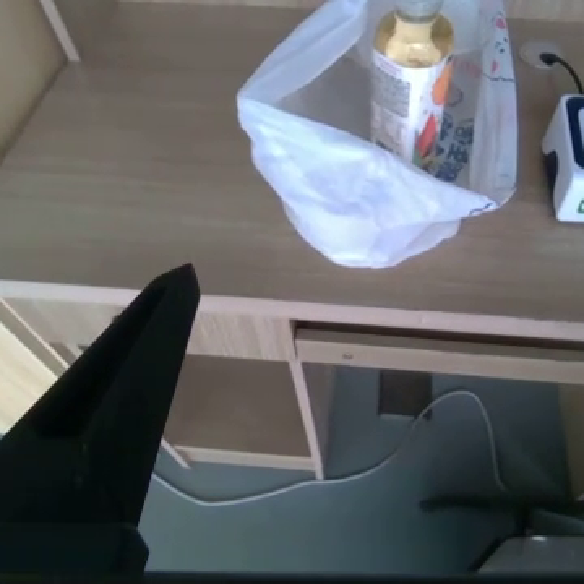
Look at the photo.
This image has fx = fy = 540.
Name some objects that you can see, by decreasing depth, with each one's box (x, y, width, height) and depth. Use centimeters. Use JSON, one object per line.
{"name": "beverage bottle", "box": [371, 0, 83, 170], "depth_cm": 44.9}
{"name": "white plastic bag", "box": [237, 0, 280, 268], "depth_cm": 43.5}

